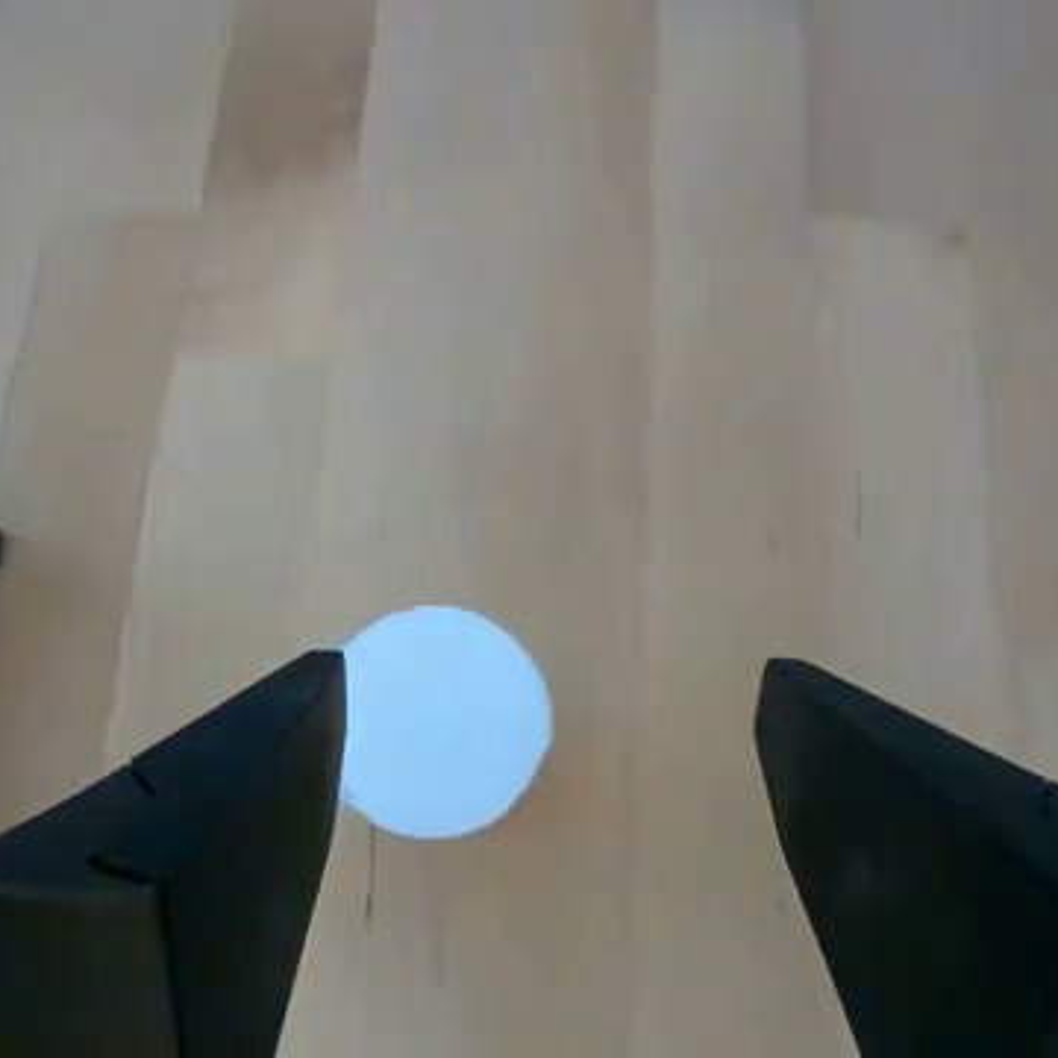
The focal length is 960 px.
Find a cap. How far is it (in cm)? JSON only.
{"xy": [445, 721], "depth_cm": 18.5}
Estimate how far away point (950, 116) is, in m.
0.300
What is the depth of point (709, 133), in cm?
30.1
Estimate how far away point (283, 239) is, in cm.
29.4
